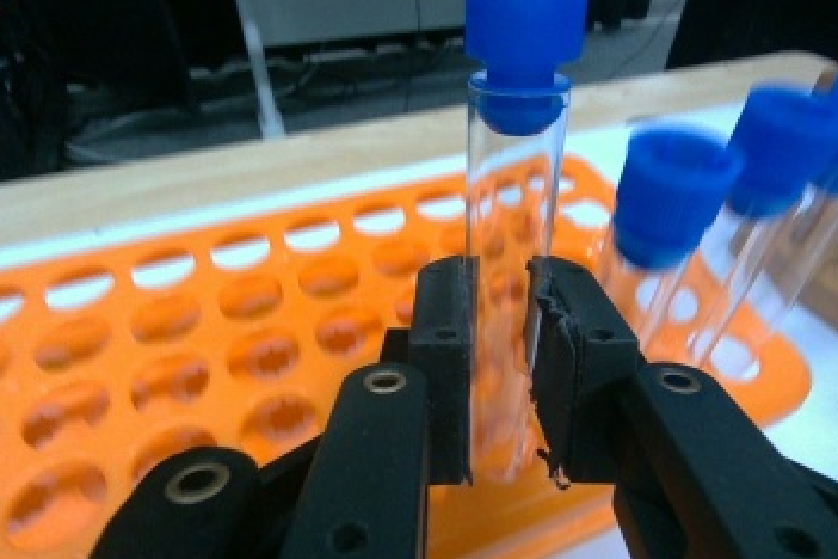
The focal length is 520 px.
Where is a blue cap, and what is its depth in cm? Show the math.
Pixel: (681, 170)
Opposite edges: (621, 173), (712, 221)
Apparent span = sqrt((712 - 621)^2 + (221 - 173)^2) = 103 px
Real span: about 1.5 cm
Depth = focal length * real span / apparent span = 520 * 1.5 / 103 = 7.6 cm
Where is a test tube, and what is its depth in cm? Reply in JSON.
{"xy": [524, 32], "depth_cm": 5.5}
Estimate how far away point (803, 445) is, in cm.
17.2
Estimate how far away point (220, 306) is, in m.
0.145
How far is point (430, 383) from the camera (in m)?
0.079
